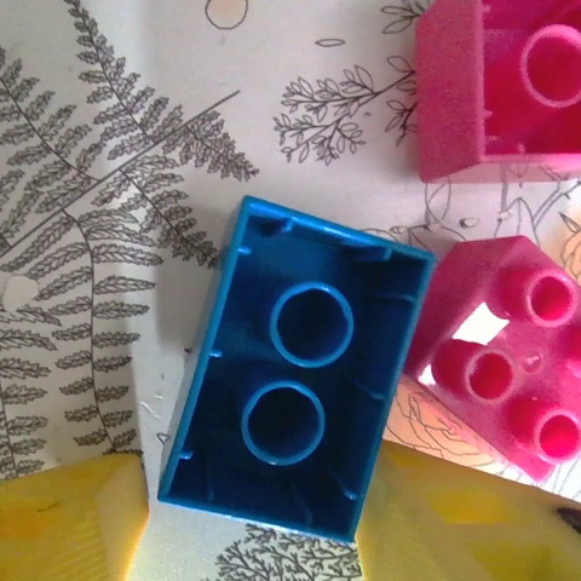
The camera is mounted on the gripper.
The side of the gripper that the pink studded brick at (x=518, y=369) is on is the right.
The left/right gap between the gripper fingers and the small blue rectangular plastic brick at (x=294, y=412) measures 9 millimetres right.
